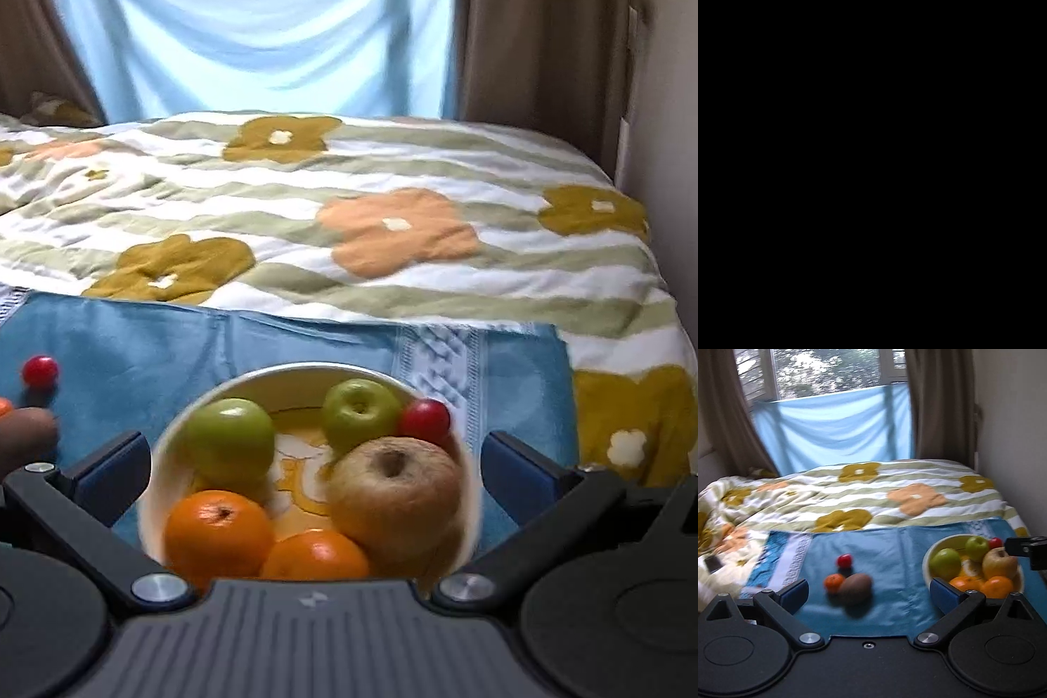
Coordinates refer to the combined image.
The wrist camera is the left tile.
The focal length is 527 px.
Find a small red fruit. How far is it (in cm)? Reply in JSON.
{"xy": [426, 419], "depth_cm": 30.0}
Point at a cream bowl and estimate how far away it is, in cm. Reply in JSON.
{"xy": [163, 449], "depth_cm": 31.3}
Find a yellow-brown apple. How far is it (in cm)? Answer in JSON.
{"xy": [395, 478], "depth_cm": 25.7}
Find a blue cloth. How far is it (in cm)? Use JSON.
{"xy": [136, 358], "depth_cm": 42.4}
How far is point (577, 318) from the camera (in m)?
0.68
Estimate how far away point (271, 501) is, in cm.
31.3
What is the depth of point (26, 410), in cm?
34.3
